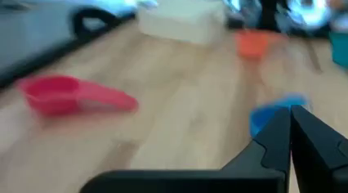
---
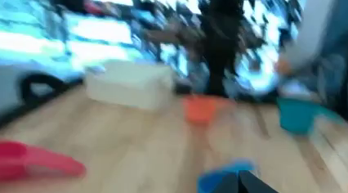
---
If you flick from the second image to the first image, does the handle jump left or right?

right

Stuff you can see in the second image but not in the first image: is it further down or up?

up

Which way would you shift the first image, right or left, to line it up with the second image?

left

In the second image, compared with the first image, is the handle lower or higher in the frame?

lower

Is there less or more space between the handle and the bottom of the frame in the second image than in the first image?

less

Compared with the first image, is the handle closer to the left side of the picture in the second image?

yes

